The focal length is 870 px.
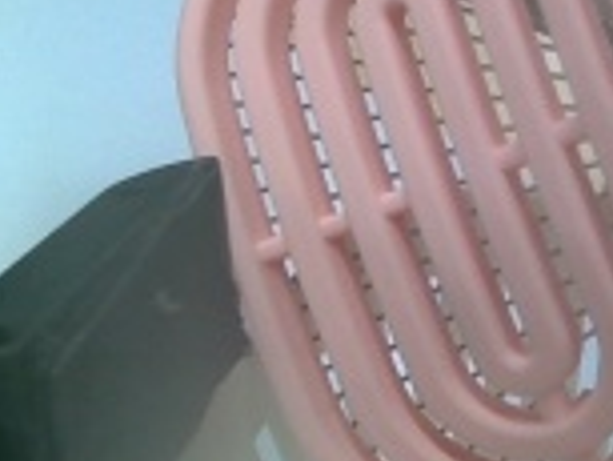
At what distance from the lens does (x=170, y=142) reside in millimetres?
338

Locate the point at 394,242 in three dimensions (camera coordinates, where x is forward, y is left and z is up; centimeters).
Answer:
(10.0, -1.0, -0.1)

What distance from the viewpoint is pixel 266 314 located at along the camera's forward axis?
0.342ft

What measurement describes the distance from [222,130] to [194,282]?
0.087 ft

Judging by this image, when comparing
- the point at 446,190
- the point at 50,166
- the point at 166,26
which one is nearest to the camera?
the point at 446,190

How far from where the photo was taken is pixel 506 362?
9.5 centimetres

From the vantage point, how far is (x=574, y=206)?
0.286 ft

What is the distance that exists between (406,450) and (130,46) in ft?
1.042

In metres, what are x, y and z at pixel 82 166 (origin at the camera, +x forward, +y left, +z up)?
(0.336, 0.077, 0.024)

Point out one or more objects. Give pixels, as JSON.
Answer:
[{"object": "pink oval hairbrush", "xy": [470, 206]}]

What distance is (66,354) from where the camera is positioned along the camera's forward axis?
7.0 cm

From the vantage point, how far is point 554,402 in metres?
0.094

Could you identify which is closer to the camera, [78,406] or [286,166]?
[78,406]

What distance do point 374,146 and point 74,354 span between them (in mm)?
43

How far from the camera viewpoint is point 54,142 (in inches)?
13.73

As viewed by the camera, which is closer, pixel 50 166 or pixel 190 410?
pixel 190 410

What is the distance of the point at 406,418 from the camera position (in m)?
0.101

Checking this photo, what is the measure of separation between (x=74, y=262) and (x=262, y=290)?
2.9 cm
